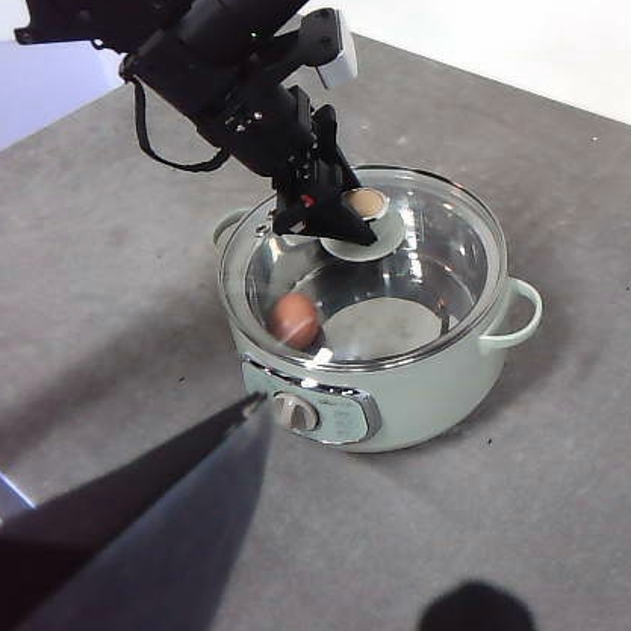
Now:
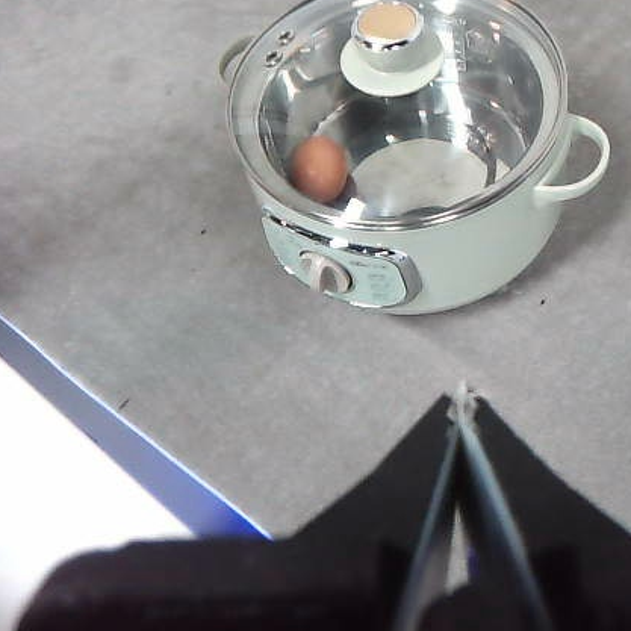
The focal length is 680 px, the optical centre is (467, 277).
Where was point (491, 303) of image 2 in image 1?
[442, 442]
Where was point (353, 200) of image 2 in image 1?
[323, 347]
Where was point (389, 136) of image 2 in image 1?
[357, 295]
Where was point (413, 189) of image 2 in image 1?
[376, 338]
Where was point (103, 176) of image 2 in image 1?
[93, 328]
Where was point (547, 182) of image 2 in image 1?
[490, 332]
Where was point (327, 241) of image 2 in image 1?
[299, 382]
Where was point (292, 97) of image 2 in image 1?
[275, 261]
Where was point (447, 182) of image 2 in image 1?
[406, 333]
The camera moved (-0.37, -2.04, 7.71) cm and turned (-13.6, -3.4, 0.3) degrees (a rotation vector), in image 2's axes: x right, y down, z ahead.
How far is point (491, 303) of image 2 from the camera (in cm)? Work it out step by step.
Same point in image 1: (442, 442)
Lens distortion: small
With the camera's turn undone = (442, 442) rotated by (13.6, 3.4, -0.3) degrees = (483, 277)
Shift in y = 277 - 303 = -26 px
Pixels from centre = 277 - 277 = 0 px
Depth = (focal length * move down - pixels from centre * move ahead) / shift = (680 * (-2.04) - 0 * 7.71) / (-26) = (-1387.2 - 0) / (-26) = -1387.2 / (-26) = 53.4 cm
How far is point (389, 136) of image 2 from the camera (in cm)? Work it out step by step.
Same point in image 1: (357, 295)
Lens distortion: small
With the camera's turn undone = (357, 295) rotated by (13.6, 3.4, -0.3) degrees = (396, 132)
Shift in x = 396 - 389 = 7 px, too small to triangulate
Depth ≈ 58.0 cm
